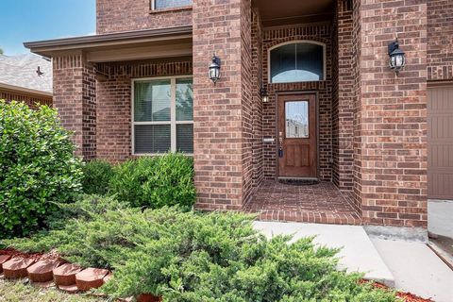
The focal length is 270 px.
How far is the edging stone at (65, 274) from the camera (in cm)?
247.7
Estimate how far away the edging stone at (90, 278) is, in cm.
240.0
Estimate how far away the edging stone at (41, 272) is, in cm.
258.6
